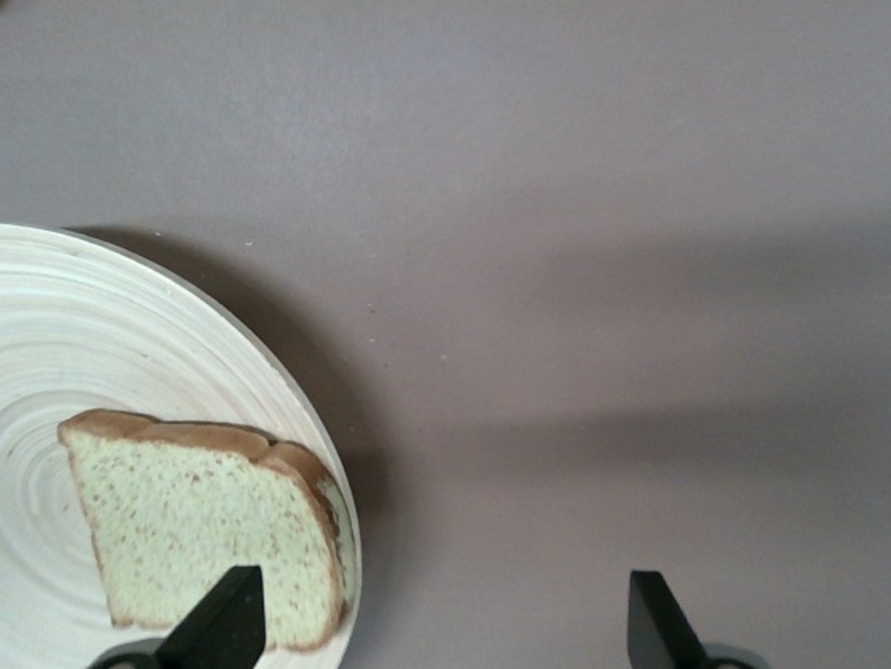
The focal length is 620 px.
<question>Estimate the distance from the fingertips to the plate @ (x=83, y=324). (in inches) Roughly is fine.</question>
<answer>8</answer>
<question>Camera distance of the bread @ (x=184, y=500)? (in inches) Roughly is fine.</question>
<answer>11</answer>
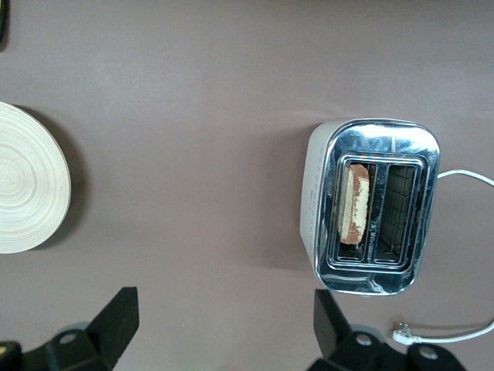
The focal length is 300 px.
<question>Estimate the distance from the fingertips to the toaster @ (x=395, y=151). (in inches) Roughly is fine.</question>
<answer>12</answer>
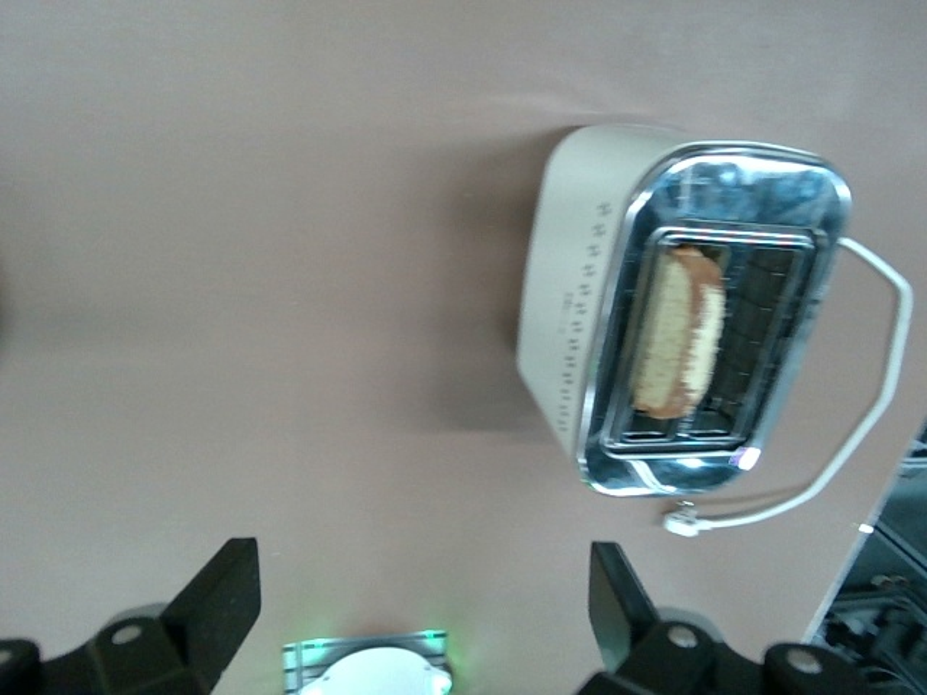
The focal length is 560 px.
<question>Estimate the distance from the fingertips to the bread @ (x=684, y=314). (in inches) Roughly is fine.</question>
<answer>9</answer>
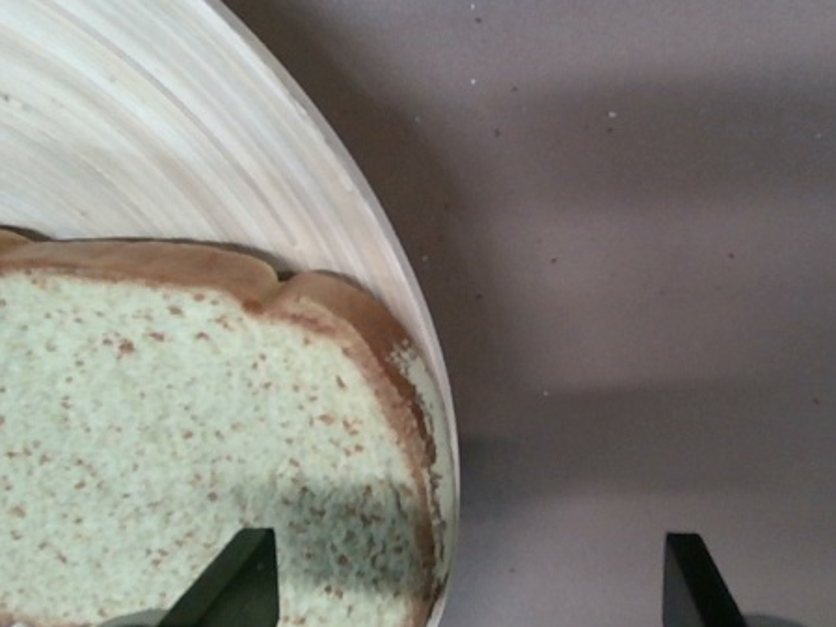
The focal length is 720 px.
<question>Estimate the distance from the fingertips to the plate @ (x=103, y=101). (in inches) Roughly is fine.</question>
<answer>5</answer>
